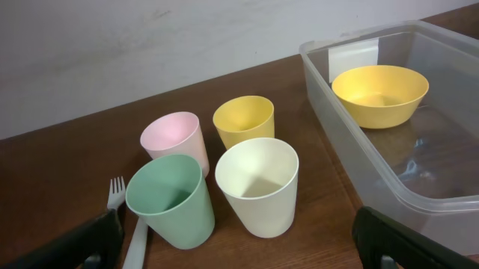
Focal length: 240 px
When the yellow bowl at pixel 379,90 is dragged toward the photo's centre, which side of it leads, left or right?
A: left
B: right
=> A: left
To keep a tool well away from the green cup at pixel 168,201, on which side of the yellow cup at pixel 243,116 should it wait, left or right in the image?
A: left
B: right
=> B: right
